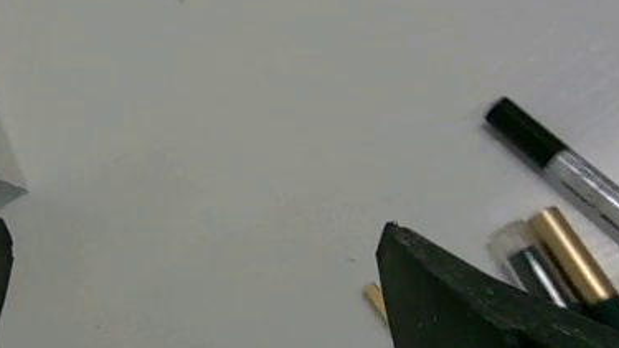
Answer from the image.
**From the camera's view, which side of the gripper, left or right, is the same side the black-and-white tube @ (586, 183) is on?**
right

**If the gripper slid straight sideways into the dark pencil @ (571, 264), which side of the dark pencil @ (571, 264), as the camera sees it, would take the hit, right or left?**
left

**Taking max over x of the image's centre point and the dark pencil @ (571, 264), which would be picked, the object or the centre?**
the object

